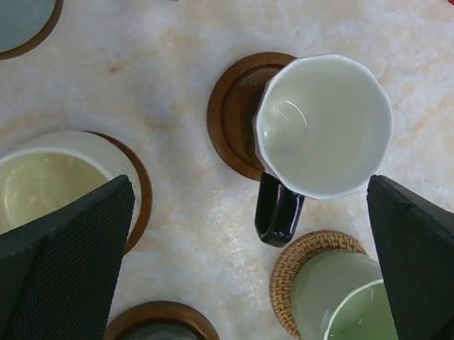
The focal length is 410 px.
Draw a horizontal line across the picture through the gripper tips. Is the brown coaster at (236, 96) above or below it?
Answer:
The brown coaster at (236, 96) appears above the gripper tips in the picture.
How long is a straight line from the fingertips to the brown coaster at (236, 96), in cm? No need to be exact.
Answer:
About 19 cm from the brown coaster at (236, 96).
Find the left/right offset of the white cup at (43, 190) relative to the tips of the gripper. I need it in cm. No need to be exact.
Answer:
16 cm to the left or so.
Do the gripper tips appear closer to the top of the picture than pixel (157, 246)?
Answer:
Yes.
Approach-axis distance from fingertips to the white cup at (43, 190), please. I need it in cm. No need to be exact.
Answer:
8 cm in the pointing direction.
